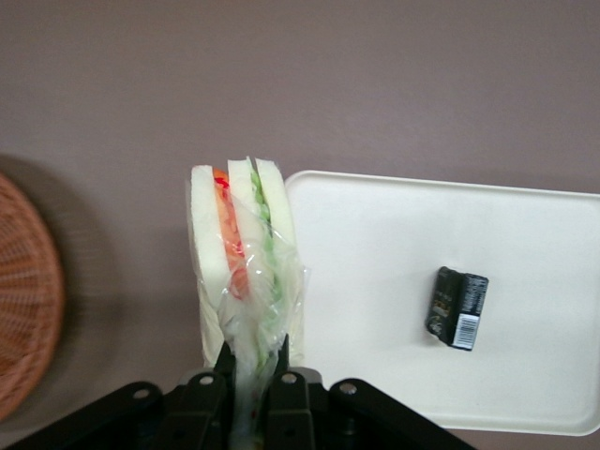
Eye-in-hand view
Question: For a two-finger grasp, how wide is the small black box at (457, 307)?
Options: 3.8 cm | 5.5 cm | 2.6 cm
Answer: 5.5 cm

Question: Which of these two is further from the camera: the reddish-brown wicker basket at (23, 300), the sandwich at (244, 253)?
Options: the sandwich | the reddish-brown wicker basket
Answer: the reddish-brown wicker basket

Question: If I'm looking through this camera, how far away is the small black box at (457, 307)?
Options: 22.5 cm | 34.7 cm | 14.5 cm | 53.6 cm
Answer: 34.7 cm

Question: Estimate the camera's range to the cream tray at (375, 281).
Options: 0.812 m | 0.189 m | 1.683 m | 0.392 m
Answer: 0.392 m

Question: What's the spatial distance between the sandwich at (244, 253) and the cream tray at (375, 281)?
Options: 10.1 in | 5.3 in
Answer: 10.1 in

